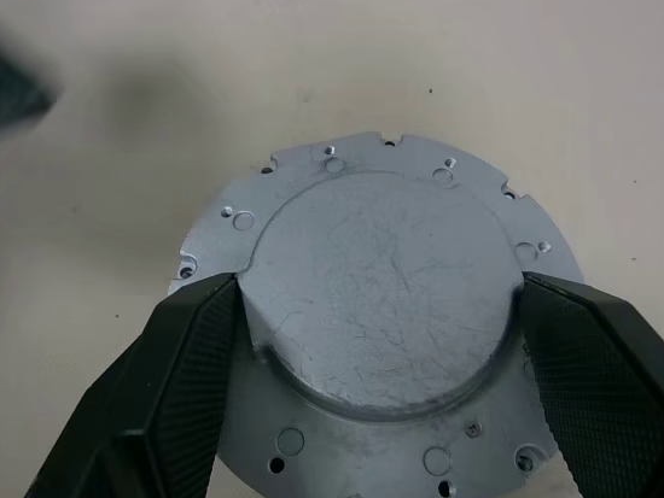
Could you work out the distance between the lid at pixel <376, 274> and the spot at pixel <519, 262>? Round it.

3 centimetres.

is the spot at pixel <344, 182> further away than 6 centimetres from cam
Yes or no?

Yes.

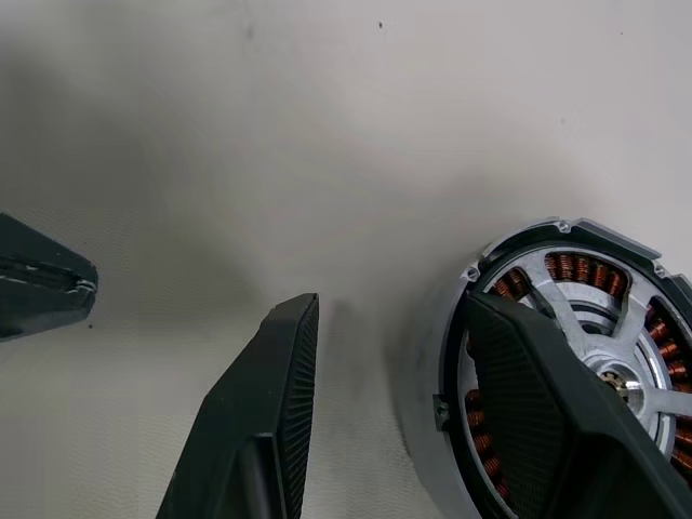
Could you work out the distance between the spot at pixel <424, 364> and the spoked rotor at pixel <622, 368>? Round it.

5 centimetres.

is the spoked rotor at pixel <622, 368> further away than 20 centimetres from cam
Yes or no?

No.

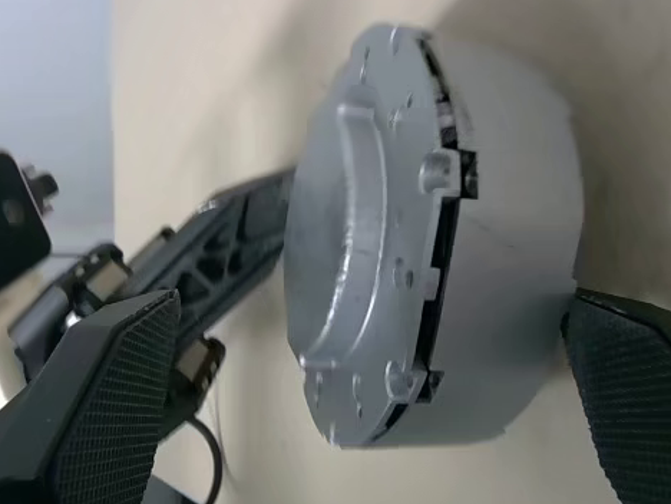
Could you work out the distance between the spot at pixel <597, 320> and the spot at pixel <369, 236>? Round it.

4 centimetres.

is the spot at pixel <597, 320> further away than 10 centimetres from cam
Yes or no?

No.

